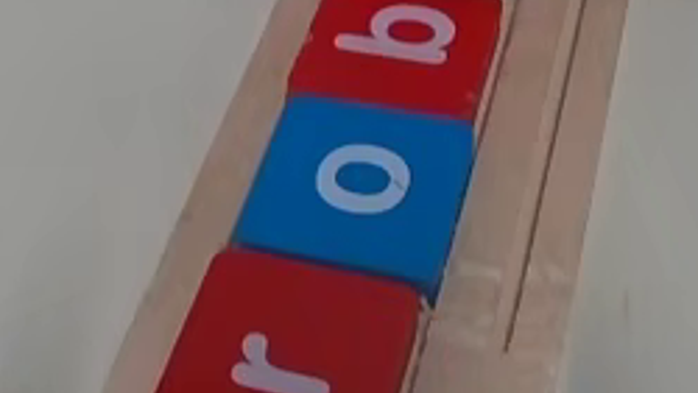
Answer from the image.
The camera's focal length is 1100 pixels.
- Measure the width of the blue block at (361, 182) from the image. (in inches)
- The blue block at (361, 182): about 1.1 inches.
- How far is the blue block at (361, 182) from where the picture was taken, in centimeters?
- About 14.8 centimeters.
